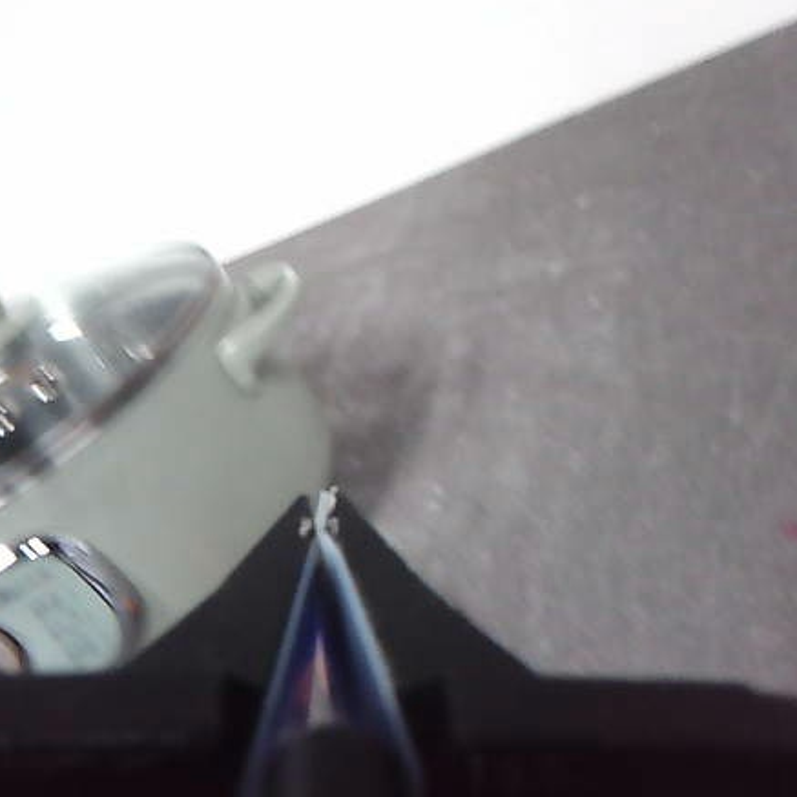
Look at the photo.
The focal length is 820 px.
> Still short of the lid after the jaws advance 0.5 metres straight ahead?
No
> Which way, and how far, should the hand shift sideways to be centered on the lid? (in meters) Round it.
left: 0.14
